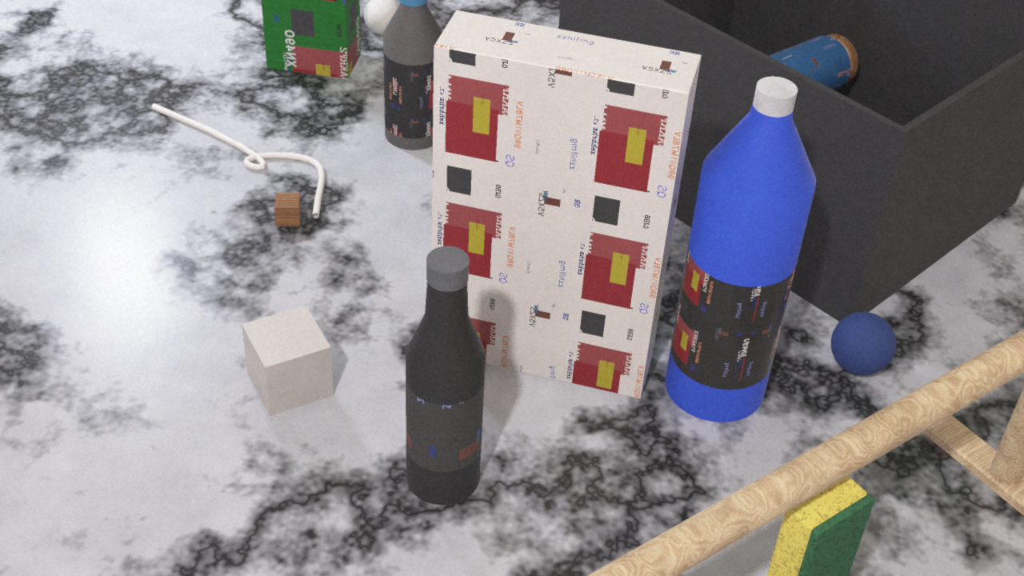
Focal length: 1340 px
Next, the distance between the sponge seen at (822,533) and the ball seen at (863,343). Measure in centimeters.
Approximately 33.7 centimetres.
I want the one farther from the camera, the spot at (634,354) or the sponge seen at (822,533).
The spot at (634,354) is more distant.
Find the distance between the ball seen at (863,343) and the camera. Measure in centimeters.
Approximately 116.7 centimetres.
what is distance of the box seen at (560,191) to the camera
Measure in centimeters.
104.8 centimetres, roughly.
